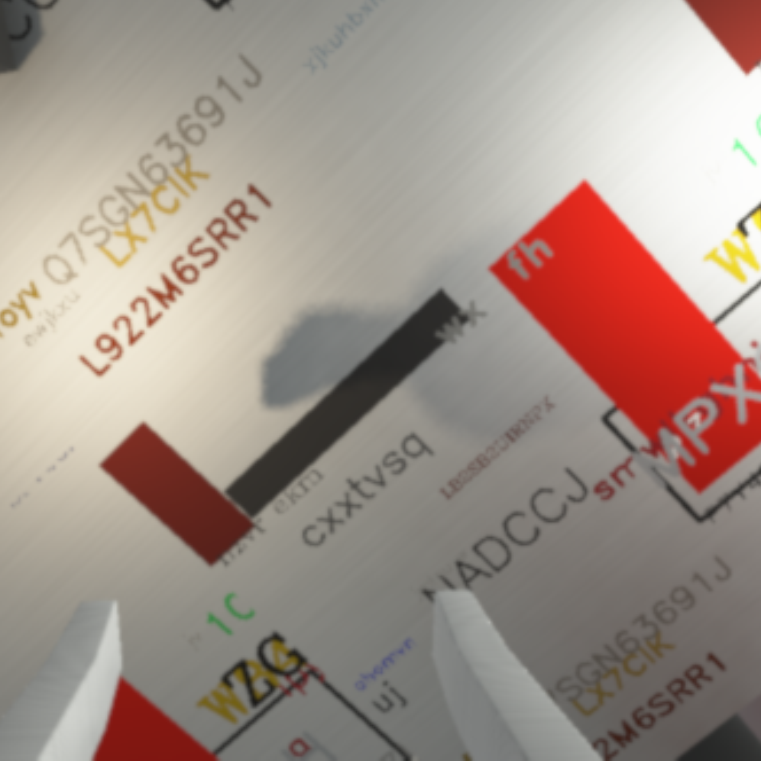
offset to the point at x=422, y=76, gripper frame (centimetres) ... right 4.5 / up 10.9 / forward 10.6
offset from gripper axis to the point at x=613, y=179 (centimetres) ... right 10.5 / up 7.9
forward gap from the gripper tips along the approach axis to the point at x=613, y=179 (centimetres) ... 10.3
